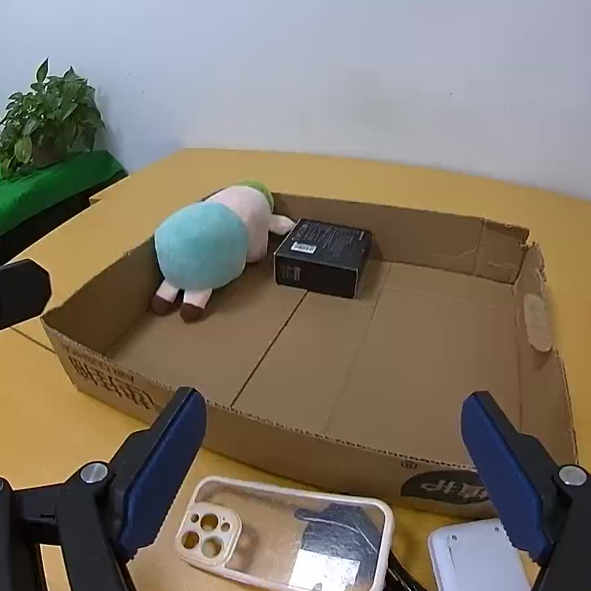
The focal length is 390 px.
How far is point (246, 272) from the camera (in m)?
0.501
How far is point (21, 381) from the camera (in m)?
0.335
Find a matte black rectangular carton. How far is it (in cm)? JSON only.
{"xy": [323, 257], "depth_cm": 45.5}
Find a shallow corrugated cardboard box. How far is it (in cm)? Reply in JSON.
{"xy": [330, 449], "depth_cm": 21.8}
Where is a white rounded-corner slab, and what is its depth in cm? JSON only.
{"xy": [480, 584], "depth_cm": 17.7}
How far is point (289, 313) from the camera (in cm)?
43.5
